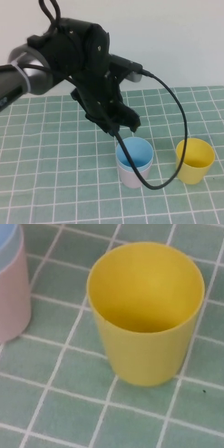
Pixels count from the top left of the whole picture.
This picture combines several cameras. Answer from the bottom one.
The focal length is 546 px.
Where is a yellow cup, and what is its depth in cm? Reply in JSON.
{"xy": [144, 310], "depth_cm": 43.0}
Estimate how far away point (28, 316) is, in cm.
44.6
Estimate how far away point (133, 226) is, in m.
0.505
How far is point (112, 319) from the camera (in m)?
0.417
